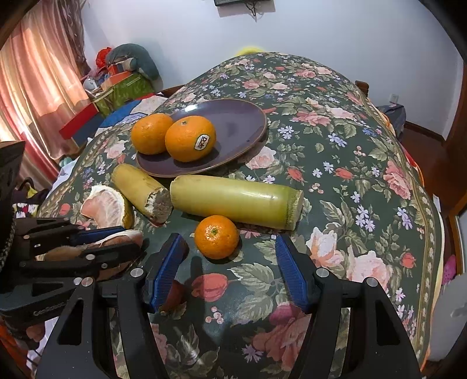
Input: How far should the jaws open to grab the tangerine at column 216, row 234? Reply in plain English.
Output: Roughly 3.3 cm.
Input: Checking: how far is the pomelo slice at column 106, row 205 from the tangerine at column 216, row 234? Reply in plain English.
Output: Approximately 14.7 cm.
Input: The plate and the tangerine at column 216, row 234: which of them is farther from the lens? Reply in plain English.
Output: My answer is the plate.
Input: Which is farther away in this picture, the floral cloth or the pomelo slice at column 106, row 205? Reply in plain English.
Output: It would be the pomelo slice.
